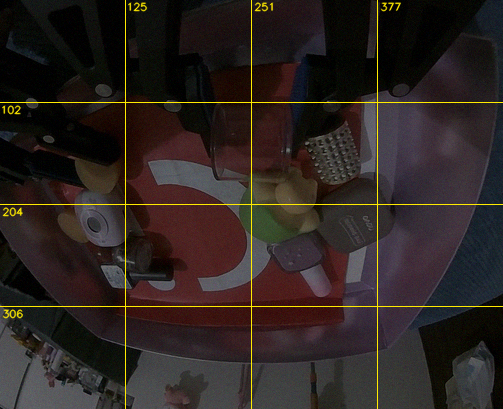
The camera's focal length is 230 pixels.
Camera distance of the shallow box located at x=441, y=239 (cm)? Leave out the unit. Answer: 9.1
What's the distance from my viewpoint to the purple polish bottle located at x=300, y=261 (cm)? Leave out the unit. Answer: 15.8
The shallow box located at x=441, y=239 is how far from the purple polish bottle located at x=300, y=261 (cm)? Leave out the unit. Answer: 9.6
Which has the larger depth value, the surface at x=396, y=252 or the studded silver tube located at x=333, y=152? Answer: surface at x=396, y=252
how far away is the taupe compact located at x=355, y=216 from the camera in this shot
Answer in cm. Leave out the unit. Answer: 13.2
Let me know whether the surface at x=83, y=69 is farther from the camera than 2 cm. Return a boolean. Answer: true
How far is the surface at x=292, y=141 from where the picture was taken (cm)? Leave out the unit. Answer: 10.1
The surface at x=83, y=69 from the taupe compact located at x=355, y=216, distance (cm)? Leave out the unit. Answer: 15.2
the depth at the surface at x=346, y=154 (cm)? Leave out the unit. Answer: 10.8
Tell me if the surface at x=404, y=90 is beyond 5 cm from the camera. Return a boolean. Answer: true
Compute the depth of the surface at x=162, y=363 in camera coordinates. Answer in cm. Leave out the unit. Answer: 117.1
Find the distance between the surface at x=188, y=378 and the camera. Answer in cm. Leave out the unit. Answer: 107.8
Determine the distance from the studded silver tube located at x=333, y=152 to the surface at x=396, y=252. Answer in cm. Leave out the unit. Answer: 10.5
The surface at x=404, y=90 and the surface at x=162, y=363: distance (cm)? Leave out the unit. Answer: 165.2
